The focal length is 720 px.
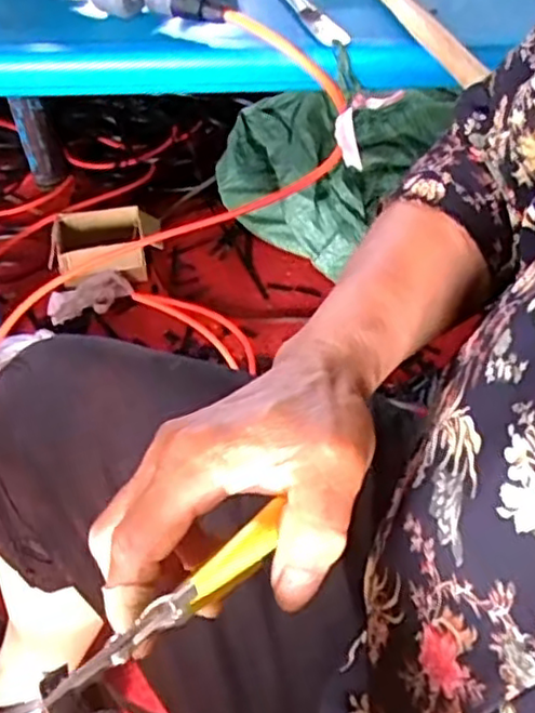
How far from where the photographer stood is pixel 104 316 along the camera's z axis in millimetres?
1069

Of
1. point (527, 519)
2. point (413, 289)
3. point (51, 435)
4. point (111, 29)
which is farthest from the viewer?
point (111, 29)

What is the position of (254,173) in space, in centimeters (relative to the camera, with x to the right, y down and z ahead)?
(-2.2, -31.3, 120.1)

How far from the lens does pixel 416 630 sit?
0.859 ft

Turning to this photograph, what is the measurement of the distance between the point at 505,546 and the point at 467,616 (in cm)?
3.3

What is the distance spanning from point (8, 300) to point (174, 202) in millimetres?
338

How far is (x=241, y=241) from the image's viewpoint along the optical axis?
1.174 m

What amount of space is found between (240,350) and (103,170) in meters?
0.509

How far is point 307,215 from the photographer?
43.25 inches

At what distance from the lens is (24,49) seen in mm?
595

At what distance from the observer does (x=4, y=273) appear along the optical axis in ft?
3.695

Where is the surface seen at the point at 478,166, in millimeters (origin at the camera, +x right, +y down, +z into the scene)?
(102, -93, 349)

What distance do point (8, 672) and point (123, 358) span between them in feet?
1.179

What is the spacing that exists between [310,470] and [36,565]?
12.14 inches

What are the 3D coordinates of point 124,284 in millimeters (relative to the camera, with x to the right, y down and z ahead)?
(-220, -112, 1087)

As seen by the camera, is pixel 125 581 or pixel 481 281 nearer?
pixel 125 581

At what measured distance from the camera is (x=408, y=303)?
316mm

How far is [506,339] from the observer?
0.242 m

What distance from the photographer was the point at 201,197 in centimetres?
126.1

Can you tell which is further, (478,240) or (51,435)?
(51,435)

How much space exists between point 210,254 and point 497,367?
0.957 meters

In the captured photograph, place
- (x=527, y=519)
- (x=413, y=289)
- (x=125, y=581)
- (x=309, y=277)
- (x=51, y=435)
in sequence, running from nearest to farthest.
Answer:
(x=527, y=519), (x=125, y=581), (x=413, y=289), (x=51, y=435), (x=309, y=277)
